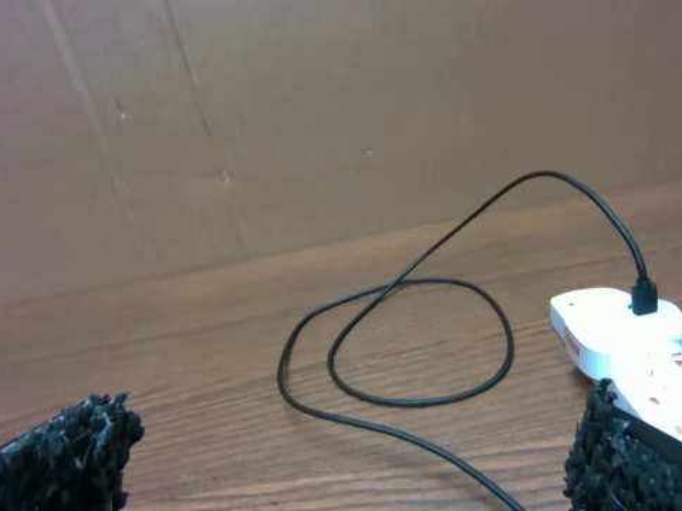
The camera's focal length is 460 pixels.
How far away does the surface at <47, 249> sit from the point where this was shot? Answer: Close to 660mm.
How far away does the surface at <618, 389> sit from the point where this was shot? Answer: Close to 281mm.
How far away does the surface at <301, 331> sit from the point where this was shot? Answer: Close to 461mm.
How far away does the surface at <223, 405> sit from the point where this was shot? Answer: Close to 388mm.
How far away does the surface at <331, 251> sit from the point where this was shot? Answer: Close to 611mm.
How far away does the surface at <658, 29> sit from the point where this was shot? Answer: Close to 514mm.
